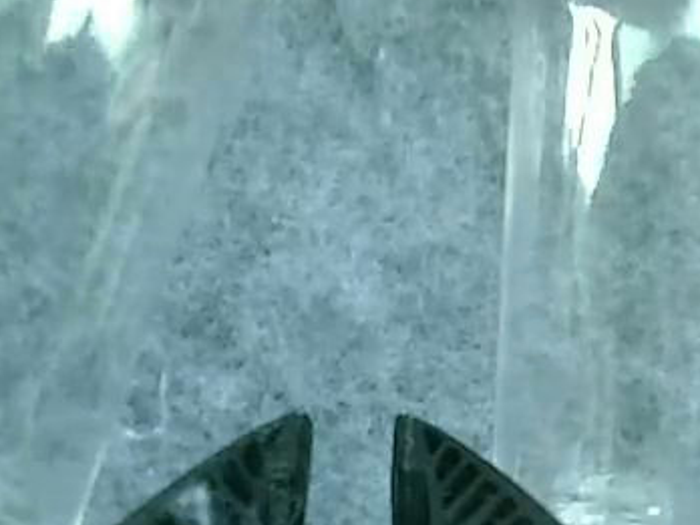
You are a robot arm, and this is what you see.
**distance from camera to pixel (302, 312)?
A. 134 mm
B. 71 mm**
A

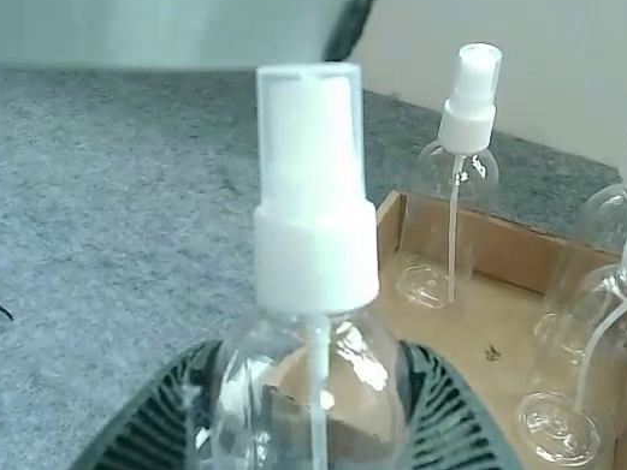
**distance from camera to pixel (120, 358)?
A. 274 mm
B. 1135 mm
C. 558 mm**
A

